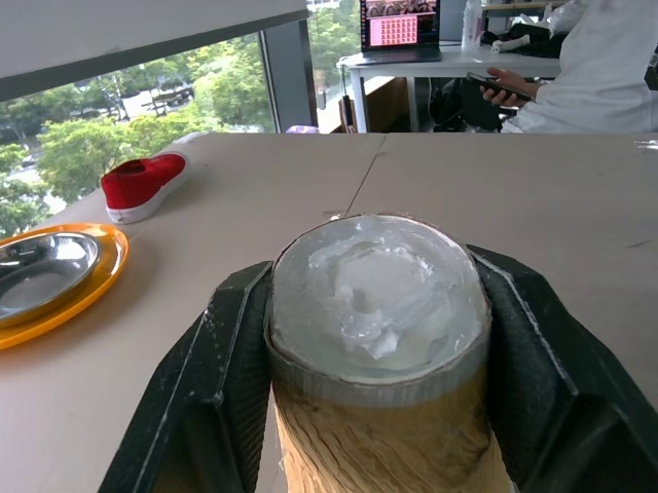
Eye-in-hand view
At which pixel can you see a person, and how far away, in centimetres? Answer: x=586, y=73, 90.5 cm
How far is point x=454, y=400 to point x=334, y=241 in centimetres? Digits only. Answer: 4.5
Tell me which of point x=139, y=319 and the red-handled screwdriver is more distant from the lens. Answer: no red-handled screwdriver visible
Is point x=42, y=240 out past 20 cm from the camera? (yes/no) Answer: yes
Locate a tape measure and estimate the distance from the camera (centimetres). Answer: not in view
